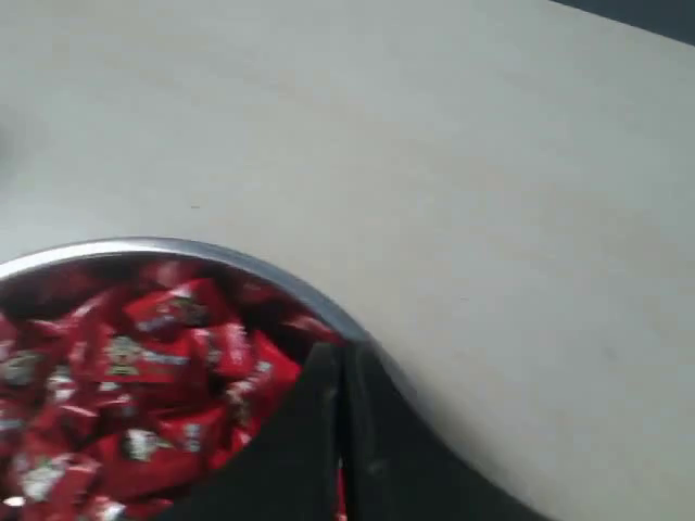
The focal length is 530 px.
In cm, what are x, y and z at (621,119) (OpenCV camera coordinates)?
(15.1, -6.4, 29.6)

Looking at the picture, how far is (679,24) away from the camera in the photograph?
13.56 inches

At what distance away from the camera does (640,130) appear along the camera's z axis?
0.29 meters

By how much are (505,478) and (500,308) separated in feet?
0.22

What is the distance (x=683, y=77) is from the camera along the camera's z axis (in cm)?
31.5

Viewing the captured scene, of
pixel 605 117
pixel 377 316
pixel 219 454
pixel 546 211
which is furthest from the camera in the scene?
pixel 605 117

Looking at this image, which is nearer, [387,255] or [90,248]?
[90,248]

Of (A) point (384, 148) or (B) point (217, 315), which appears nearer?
(B) point (217, 315)

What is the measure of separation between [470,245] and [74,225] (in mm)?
190

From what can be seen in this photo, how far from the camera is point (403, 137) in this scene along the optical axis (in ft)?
0.95

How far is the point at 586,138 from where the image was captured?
288mm

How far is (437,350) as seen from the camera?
223mm

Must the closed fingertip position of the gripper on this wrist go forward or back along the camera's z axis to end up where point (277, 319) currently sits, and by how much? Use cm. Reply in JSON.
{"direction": "forward", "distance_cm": 9.2}

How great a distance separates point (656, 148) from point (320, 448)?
27.8 centimetres

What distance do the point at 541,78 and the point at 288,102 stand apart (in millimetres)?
148

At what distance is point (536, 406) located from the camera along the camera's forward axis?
0.21m

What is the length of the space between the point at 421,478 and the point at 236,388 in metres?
0.14

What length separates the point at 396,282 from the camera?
0.24m

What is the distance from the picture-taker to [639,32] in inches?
13.34

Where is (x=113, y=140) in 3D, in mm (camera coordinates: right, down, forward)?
(-125, -52, 291)

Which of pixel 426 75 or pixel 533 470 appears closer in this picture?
pixel 533 470

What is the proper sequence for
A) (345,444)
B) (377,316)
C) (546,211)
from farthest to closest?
1. (546,211)
2. (377,316)
3. (345,444)

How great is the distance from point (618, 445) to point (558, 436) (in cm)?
2.2

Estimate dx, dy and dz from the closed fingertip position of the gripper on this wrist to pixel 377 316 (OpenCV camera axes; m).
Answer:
(0.014, 0.002, 0.111)

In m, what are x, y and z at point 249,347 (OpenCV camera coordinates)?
(-0.037, 0.043, 0.207)

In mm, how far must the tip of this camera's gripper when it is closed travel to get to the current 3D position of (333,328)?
72

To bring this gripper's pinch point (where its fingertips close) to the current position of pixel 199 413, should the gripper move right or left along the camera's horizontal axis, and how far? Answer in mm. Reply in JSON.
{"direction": "left", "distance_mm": 52}
